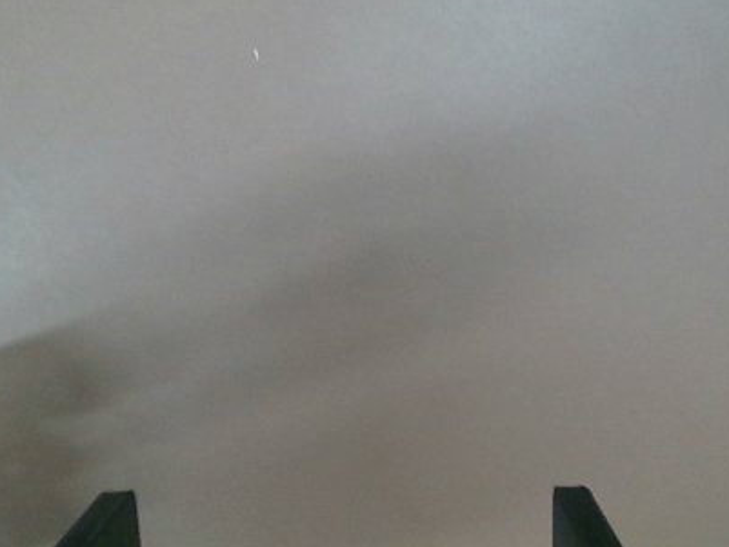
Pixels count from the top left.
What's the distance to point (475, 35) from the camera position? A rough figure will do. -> 53 cm
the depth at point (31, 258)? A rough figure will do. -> 61 cm
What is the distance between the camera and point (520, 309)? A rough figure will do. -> 58 cm
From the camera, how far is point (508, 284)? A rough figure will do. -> 57 cm
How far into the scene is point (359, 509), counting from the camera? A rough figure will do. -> 64 cm
